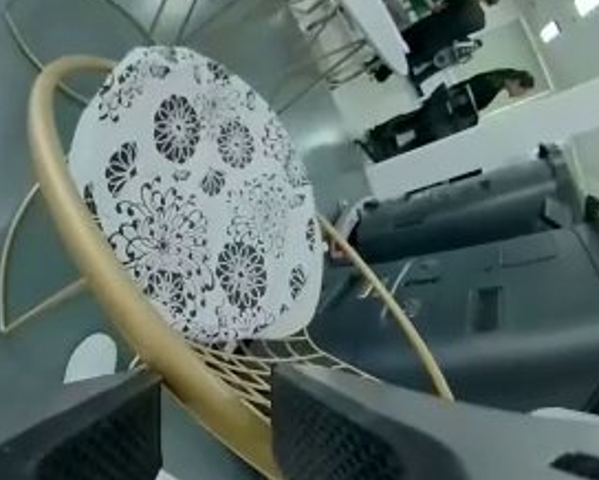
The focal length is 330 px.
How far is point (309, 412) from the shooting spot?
100mm

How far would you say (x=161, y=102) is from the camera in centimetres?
35.6

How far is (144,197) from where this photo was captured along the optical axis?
32.7 centimetres

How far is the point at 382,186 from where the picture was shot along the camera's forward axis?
85.07 inches

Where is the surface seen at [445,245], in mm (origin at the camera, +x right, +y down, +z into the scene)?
(555, 27, 1267)

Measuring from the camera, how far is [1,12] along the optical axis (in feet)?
1.812

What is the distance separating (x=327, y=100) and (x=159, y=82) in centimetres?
199.0

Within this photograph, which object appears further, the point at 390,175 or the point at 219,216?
the point at 390,175

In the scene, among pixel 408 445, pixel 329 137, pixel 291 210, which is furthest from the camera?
pixel 329 137

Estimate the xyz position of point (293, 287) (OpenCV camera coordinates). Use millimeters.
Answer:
(-7, 70, 494)

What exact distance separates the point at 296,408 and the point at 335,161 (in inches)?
78.10

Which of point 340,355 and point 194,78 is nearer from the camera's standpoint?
point 194,78

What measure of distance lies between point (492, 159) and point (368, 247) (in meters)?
0.966

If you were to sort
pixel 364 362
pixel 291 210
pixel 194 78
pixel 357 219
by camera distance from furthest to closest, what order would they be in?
pixel 357 219 → pixel 364 362 → pixel 291 210 → pixel 194 78

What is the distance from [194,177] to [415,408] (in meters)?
0.389

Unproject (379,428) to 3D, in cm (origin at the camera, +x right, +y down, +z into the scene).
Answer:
(2.0, 4.3, 7.5)

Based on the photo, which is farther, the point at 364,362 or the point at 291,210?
the point at 364,362

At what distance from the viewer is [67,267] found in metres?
0.654

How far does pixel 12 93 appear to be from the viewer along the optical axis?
0.580 m

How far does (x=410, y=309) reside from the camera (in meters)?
0.727

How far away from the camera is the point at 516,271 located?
66.9cm

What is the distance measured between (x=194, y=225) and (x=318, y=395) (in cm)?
32.4

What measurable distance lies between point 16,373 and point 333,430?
2.551 ft
